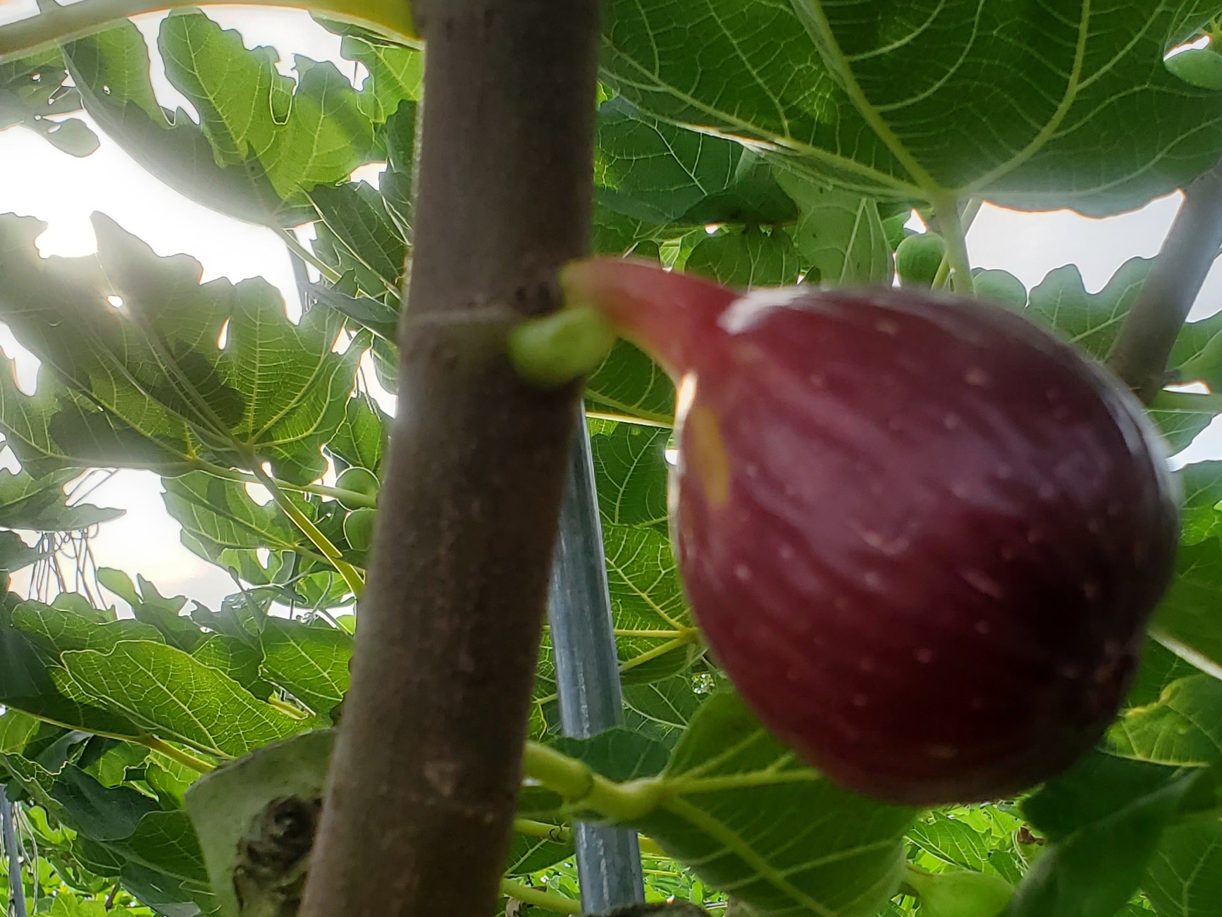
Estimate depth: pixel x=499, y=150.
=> 26.3 cm.
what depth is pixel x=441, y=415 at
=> 26.4 cm.
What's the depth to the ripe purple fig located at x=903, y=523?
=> 24.6 cm.
